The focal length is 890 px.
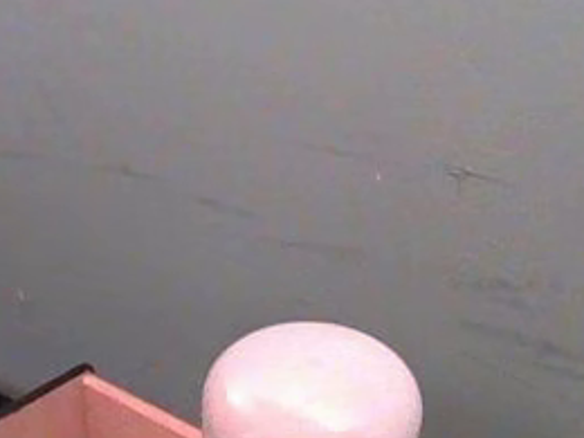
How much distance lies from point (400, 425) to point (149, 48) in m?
0.30

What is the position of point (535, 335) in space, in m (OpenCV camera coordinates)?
(0.089, 0.043, 0.326)

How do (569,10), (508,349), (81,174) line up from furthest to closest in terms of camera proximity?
(81,174)
(508,349)
(569,10)

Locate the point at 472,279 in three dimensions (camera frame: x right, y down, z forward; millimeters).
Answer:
(68, 23, 334)

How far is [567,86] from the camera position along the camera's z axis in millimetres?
290

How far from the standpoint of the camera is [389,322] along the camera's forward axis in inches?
14.35

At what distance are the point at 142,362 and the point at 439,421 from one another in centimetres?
17.8

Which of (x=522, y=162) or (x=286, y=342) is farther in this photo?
(x=522, y=162)

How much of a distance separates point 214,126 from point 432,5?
117mm

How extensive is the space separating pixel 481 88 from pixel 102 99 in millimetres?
193

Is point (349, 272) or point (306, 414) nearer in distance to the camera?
point (306, 414)

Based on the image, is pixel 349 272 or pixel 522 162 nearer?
pixel 522 162

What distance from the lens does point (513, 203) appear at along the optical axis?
314 mm

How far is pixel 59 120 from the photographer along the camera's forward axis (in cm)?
44.6

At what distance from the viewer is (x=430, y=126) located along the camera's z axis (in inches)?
12.75

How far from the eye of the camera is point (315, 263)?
377 millimetres

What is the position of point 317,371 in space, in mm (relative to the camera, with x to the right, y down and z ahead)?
(4, 23, 131)

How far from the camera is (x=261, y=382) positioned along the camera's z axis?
129 millimetres

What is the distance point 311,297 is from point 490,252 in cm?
9.0

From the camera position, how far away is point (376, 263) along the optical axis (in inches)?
14.11

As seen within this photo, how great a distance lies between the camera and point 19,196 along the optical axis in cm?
49.0

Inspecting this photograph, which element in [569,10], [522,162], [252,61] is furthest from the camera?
[252,61]

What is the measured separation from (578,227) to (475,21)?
0.08 meters
